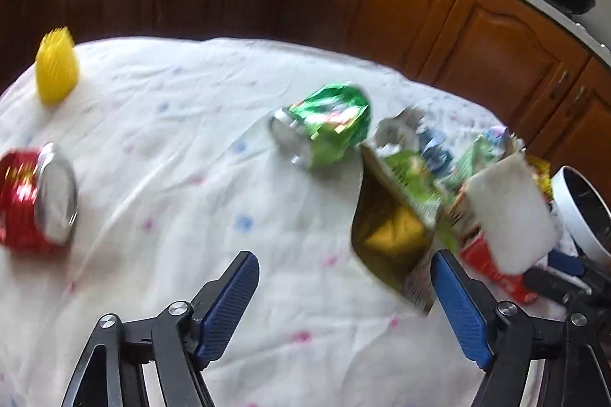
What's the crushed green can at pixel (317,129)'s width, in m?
That'd be about 0.08 m.
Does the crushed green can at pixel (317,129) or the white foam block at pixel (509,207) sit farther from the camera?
The crushed green can is the more distant one.
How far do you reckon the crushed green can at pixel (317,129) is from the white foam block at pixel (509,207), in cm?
Just about 15 cm.
